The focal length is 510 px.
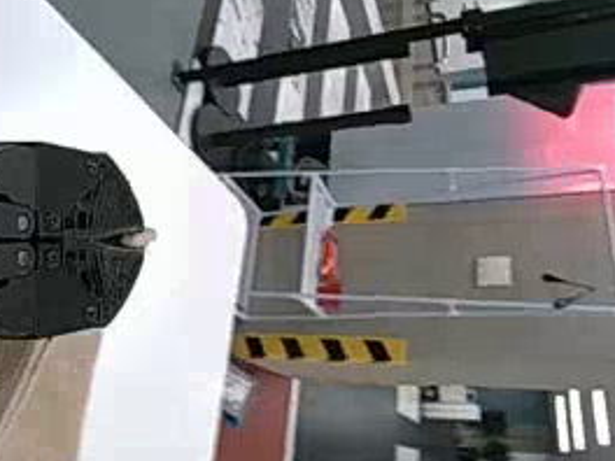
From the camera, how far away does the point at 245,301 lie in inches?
90.70

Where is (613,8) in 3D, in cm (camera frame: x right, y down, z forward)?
(95.4, -69.3, 156.3)

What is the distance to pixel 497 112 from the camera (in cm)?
234.5

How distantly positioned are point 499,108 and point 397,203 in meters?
0.659

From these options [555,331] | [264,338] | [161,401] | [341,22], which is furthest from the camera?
[341,22]

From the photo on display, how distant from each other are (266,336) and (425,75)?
8227 mm

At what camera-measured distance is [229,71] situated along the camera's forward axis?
76.87 inches

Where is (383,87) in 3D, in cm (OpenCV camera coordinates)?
(96.5, -182.1, 644.7)

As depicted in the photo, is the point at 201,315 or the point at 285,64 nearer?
the point at 201,315

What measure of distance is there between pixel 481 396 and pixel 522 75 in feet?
43.548

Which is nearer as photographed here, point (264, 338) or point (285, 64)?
point (285, 64)

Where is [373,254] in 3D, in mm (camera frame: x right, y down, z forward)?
(298, 111, 2265)

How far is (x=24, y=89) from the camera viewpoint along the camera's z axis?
395 millimetres

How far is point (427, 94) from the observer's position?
9.407m

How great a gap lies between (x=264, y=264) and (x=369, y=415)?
3.131 meters

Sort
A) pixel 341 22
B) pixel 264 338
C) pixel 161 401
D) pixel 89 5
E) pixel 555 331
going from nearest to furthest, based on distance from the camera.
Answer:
pixel 161 401
pixel 89 5
pixel 555 331
pixel 264 338
pixel 341 22

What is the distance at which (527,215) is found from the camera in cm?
210.6

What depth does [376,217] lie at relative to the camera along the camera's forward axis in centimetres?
233.5

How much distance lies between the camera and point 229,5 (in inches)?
99.81

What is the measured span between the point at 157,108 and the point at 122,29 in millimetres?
295

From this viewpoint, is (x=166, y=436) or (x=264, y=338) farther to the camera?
(x=264, y=338)

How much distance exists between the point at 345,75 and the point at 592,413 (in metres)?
6.623

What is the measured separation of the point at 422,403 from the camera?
27.843ft
